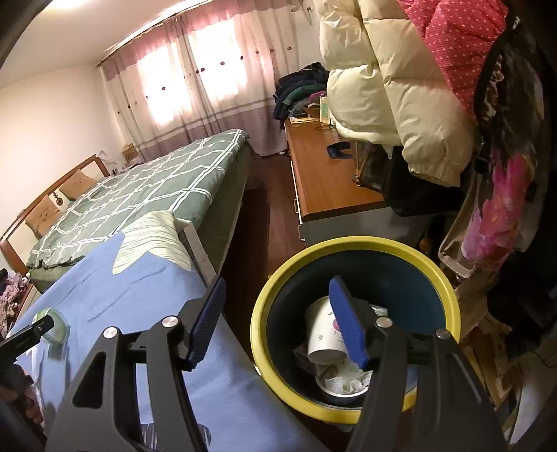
Input: How much farther than the point at column 287, row 224 is the point at column 120, row 130 from the camera?
Output: 843 millimeters
Input: I'd like the distance from the camera to the point at column 120, row 209.
Output: 1058 millimeters
Input: checking depth order, the point at column 240, row 105 or the point at column 197, row 296 nearer the camera?
Output: the point at column 197, row 296
Input: closer to camera: the point at column 225, row 347 or the point at column 417, row 137?
Output: the point at column 225, row 347
